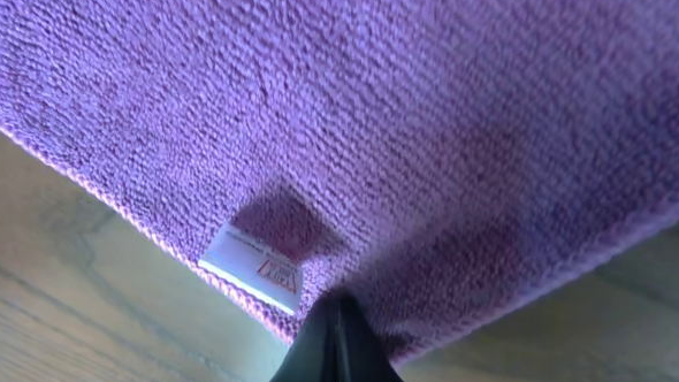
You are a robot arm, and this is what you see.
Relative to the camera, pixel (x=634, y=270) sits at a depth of 74 millimeters.
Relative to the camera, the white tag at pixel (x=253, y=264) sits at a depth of 89 millimeters.
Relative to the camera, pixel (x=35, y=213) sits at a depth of 115 millimeters.
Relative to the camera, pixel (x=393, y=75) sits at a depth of 71 millimeters.
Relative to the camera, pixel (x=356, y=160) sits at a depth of 79 millimeters.
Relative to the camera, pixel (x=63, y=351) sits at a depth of 143 millimeters.
